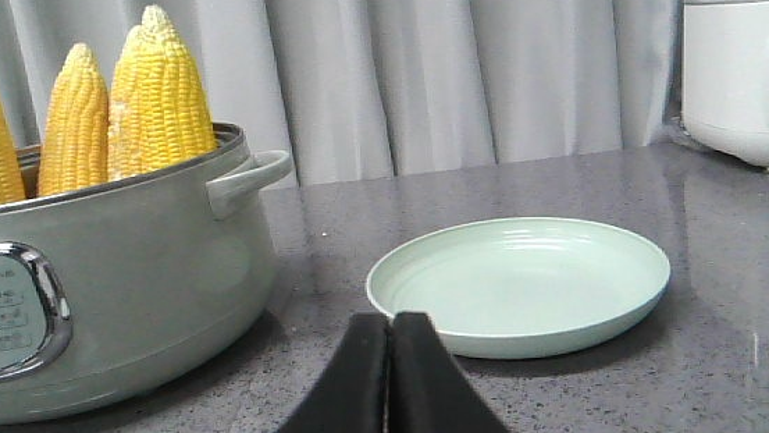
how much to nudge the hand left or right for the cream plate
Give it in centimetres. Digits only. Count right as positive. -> 8.8
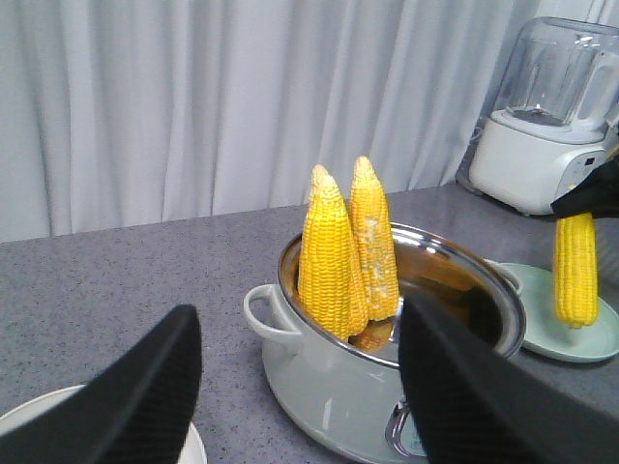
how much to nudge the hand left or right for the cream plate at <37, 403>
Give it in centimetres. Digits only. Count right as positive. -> -22.8
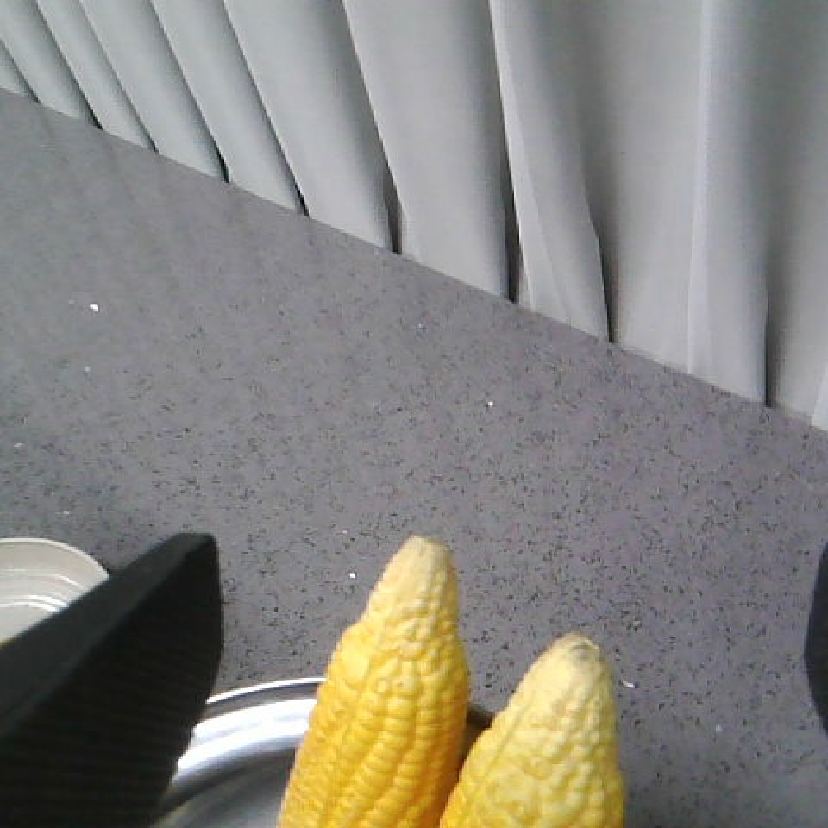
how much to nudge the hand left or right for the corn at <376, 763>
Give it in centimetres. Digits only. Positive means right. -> -3.8
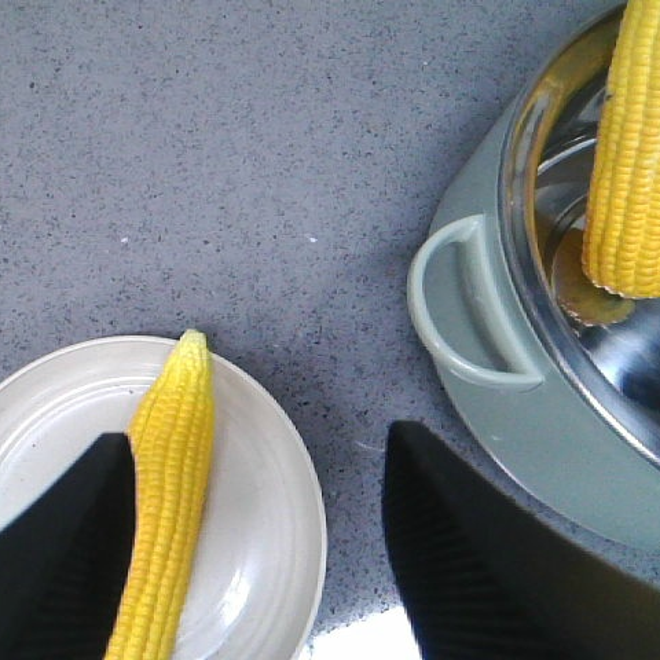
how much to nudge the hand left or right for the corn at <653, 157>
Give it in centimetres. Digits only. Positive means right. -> 16.7
